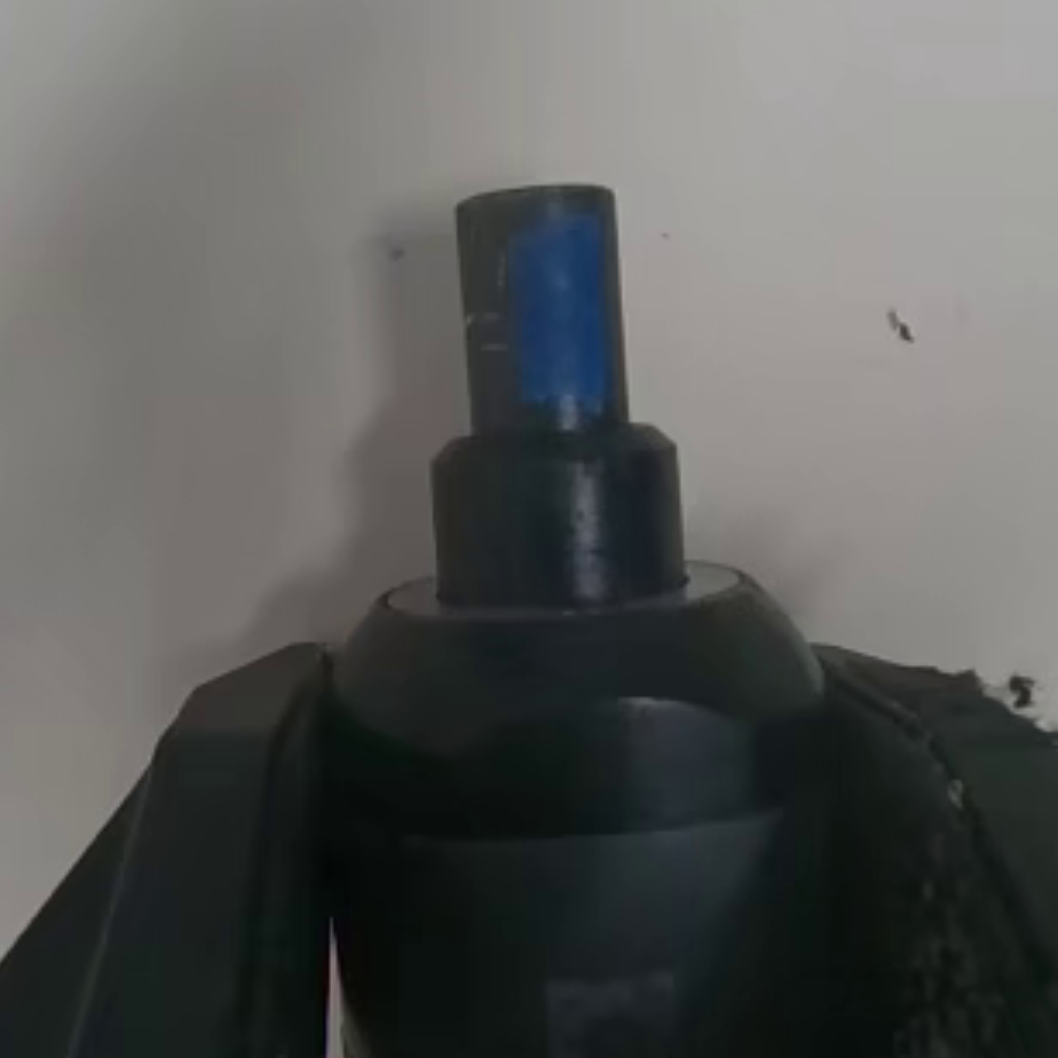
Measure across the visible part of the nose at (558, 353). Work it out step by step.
True span ≈ 2.5 cm
Endpoints: (558, 187), (558, 606)
Span in the image = 606 − 187 = 419 px
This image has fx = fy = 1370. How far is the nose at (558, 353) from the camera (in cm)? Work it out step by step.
Distance = focal length × true span / span in the image = 1370 × 2.5 / 419 = 8.2 cm
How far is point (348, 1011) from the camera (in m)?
0.087
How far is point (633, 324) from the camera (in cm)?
10.2
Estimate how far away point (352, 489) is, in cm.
10.3
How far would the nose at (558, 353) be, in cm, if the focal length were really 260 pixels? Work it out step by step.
Distance = focal length × true span / span in the image = 260 × 2.5 / 419 = 1.6 cm
